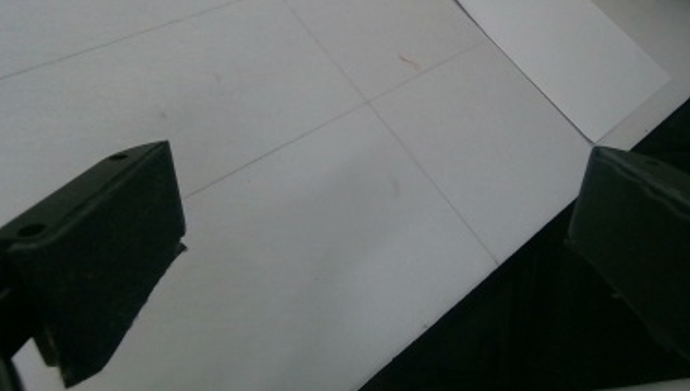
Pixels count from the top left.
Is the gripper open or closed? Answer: Open
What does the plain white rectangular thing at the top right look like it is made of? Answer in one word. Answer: Paper
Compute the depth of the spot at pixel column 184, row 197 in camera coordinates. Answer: around 177 mm
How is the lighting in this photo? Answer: Rather dim
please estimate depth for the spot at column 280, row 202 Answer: around 185 mm
